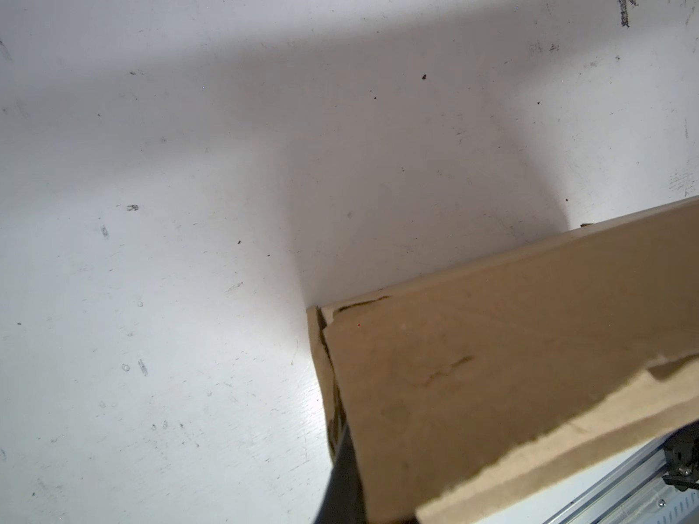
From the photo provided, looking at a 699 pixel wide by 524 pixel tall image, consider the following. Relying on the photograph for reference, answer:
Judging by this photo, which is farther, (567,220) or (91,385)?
(567,220)

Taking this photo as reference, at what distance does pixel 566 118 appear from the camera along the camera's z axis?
11.35 inches

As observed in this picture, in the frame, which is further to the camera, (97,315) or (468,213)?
(468,213)

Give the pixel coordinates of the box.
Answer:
[535,354]

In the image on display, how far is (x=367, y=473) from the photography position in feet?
0.226

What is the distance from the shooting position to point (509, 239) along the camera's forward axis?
287 mm

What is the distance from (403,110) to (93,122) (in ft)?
0.742

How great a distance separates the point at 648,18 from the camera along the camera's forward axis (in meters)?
0.298

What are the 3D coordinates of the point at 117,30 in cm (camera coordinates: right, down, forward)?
(-15.6, -14.6, 20.2)

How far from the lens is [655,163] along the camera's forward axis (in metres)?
0.321

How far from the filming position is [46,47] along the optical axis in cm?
19.5

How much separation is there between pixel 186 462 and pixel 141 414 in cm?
5.0

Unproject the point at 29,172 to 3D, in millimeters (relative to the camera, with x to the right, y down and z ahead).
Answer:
(-208, -55, 201)

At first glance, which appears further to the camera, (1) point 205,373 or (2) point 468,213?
(2) point 468,213

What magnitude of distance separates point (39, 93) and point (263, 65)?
0.143 m

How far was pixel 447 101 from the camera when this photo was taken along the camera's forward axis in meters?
0.258

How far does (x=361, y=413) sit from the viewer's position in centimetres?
7.5

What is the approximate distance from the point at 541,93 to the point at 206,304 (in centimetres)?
35.4
